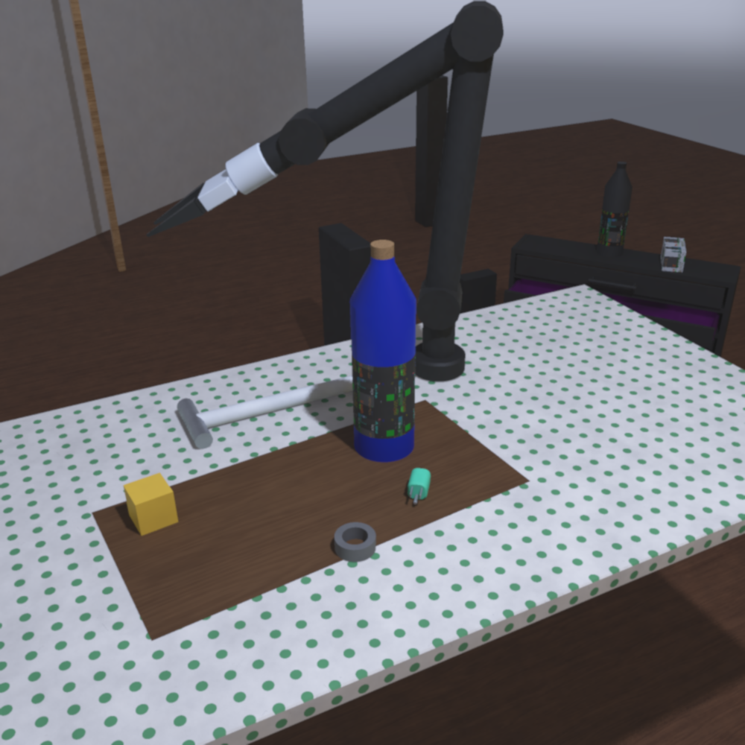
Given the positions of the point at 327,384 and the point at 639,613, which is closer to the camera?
the point at 327,384

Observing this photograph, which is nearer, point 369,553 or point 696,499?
point 369,553

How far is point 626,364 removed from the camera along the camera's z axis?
54.57 inches

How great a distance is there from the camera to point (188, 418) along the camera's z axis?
1.212 metres

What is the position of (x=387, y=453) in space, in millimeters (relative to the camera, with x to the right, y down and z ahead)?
(21, 114, 1139)

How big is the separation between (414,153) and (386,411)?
16.424 ft

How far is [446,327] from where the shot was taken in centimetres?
129.8

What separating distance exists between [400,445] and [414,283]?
2677 mm

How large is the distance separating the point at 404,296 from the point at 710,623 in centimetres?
137.1

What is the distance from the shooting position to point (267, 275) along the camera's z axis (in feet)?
12.713

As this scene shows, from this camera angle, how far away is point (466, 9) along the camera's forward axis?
3.498ft

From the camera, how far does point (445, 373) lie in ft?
4.375

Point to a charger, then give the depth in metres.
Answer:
[419,484], 1.058 metres

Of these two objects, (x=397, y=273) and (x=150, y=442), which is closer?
(x=397, y=273)

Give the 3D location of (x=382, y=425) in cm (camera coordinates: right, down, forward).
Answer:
(1.4, 7.4, 111.6)

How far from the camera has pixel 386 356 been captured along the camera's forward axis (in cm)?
106.3

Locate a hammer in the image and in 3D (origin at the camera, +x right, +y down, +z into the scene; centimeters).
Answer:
[254,407], at (-18.2, 5.5, 124.4)

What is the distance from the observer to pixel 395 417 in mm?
1113

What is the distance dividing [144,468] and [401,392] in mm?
382
